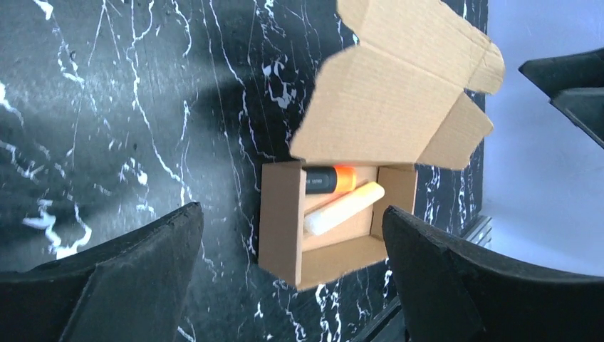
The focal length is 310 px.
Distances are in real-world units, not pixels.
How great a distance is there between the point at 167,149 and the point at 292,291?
189 millimetres

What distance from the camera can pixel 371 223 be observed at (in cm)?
39.0

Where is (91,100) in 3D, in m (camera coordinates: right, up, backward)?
(-0.121, 0.043, -0.179)

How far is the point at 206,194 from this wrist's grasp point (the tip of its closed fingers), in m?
0.11

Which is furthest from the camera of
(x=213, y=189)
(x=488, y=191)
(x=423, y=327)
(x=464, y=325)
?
(x=488, y=191)

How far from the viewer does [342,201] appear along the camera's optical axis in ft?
1.06

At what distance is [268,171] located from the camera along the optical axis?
0.26 m

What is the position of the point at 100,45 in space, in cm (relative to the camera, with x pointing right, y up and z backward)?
(-11.6, 7.5, -17.9)

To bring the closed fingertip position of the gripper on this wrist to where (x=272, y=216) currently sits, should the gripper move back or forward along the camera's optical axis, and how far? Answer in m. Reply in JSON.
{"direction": "forward", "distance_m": 0.108}

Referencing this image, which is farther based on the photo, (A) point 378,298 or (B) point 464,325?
(A) point 378,298

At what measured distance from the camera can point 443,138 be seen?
32.9 cm

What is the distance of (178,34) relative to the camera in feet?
0.68

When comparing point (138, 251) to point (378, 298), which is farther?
point (378, 298)

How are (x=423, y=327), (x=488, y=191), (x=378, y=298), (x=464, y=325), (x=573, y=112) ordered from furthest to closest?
(x=488, y=191)
(x=378, y=298)
(x=573, y=112)
(x=423, y=327)
(x=464, y=325)

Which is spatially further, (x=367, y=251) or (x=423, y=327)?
(x=367, y=251)

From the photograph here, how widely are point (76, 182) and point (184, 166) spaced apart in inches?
2.59

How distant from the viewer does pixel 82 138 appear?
17.9 centimetres

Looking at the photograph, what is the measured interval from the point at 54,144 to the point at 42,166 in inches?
0.52

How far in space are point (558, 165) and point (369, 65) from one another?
2.013 ft

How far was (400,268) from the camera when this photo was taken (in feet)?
0.40

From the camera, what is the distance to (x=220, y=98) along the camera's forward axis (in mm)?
234

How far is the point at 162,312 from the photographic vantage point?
0.10 m

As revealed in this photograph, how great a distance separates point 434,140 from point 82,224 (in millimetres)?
323

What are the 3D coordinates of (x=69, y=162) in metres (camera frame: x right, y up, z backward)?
(-0.131, 0.007, -0.176)

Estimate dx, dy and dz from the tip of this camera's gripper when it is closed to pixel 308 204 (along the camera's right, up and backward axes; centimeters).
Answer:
(1.4, -1.3, -15.9)

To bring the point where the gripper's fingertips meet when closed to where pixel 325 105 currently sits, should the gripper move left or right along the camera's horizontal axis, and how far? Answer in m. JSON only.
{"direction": "right", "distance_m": 0.021}

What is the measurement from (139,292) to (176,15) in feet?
0.61
